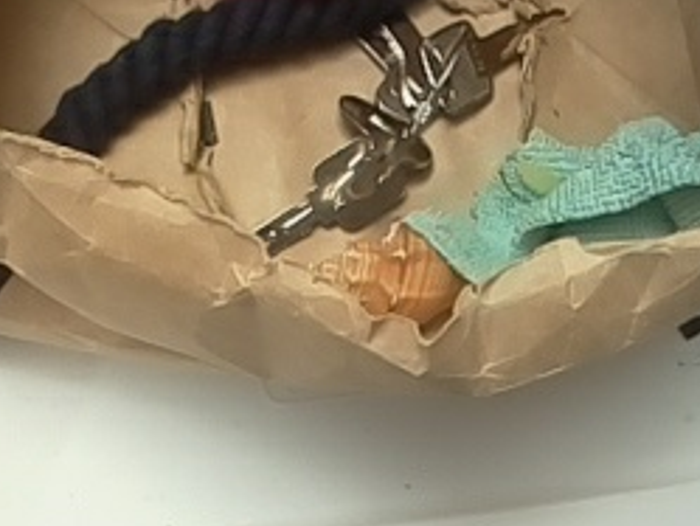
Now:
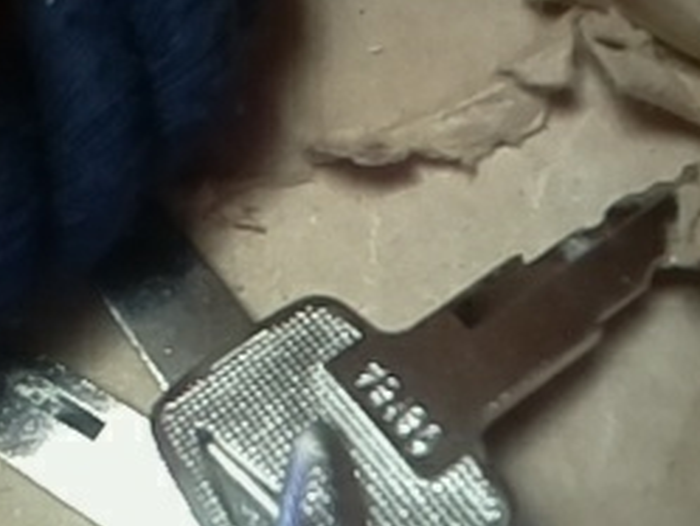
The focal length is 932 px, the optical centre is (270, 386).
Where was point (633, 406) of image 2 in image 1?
[498, 84]
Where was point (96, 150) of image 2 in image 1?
out of view
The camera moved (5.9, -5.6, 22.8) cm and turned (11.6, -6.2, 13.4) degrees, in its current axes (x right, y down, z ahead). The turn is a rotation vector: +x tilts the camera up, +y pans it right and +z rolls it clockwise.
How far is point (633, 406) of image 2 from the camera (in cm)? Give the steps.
Match in image 1: (498, 84)
Lens distortion: small
Without the rotation = (498, 84) rotated by (-11.6, 6.2, -13.4) degrees = (539, 221)
Shift in y = 221 - 406 = -185 px
Pixels from centre = 221 - 386 = -165 px
Depth = (focal length × move down - pixels from centre × move ahead) / shift = (932 × (-5.6) - (-165) × 22.8) / (-185) = (-5219.2 - (-3762)) / (-185) = -1457.2 / (-185) = 7.9 cm
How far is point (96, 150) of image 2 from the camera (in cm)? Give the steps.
Match in image 1: out of view, so can't triangulate
Depth ≈ 6.6 cm
